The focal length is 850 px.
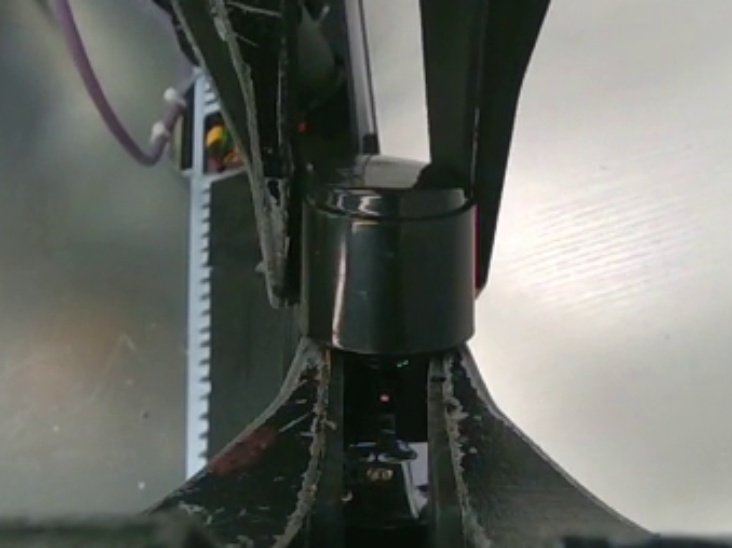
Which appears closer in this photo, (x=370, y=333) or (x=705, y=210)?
(x=370, y=333)

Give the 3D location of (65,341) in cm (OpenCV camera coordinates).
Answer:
(-18.9, 4.3, 54.8)

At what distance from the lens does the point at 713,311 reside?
39.9cm

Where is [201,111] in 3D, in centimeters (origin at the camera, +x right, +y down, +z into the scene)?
(-11.3, -11.3, 59.1)

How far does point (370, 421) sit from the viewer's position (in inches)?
4.04

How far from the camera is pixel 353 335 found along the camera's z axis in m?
0.124

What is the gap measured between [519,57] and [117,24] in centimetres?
59.7

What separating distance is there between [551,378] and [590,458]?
44 millimetres

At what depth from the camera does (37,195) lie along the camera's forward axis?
618mm

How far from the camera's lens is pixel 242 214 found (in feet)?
1.756

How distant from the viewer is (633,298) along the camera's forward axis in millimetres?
417

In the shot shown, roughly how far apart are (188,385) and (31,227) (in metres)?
0.197

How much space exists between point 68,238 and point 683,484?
0.422 m

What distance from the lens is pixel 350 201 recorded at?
0.407ft

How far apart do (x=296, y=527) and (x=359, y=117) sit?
481mm

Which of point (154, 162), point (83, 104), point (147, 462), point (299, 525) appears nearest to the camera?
point (299, 525)

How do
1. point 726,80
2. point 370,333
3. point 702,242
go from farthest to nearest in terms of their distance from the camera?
1. point 726,80
2. point 702,242
3. point 370,333

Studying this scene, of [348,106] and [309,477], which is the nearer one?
[309,477]

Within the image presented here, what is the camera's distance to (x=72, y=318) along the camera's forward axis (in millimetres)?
554

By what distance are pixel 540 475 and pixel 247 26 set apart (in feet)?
0.273

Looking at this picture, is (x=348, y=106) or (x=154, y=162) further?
(x=154, y=162)

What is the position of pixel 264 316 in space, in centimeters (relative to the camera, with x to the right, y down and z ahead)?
(-5.8, 2.4, 49.6)

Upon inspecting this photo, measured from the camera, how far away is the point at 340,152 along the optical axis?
0.520 meters
